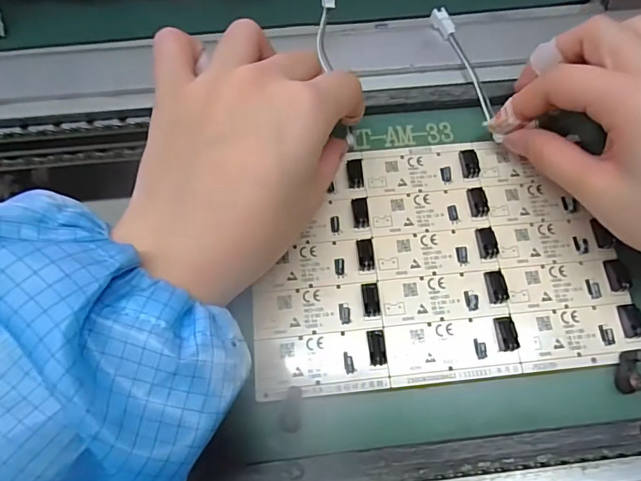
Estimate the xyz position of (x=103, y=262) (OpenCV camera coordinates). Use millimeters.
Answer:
(-65, 7, 144)

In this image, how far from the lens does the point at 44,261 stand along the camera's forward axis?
0.441ft

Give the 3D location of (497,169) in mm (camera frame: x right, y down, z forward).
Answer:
(103, -41, 260)

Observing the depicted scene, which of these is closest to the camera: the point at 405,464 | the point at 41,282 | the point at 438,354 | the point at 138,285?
the point at 41,282

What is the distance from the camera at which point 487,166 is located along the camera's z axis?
0.261 m

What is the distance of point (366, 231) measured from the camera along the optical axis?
0.822 ft

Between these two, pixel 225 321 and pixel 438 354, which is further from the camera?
pixel 438 354

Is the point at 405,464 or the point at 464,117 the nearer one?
the point at 405,464

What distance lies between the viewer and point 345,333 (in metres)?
0.234

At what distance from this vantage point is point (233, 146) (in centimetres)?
17.6

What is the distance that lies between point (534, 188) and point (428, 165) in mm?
62

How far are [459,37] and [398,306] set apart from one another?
17.3 cm

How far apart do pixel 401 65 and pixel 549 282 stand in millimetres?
153

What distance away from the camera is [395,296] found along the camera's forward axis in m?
0.238

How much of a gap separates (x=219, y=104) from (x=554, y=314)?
0.623 feet

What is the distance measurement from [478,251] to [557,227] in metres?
0.048

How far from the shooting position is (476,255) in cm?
24.2

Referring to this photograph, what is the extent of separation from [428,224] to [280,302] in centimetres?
9.0

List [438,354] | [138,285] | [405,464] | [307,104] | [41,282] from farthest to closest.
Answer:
[438,354], [405,464], [307,104], [138,285], [41,282]

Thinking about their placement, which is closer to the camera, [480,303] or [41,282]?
[41,282]

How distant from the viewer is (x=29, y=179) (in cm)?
38.7

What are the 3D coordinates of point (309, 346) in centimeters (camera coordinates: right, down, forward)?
(-0.5, 5.3, 23.3)

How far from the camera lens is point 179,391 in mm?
146
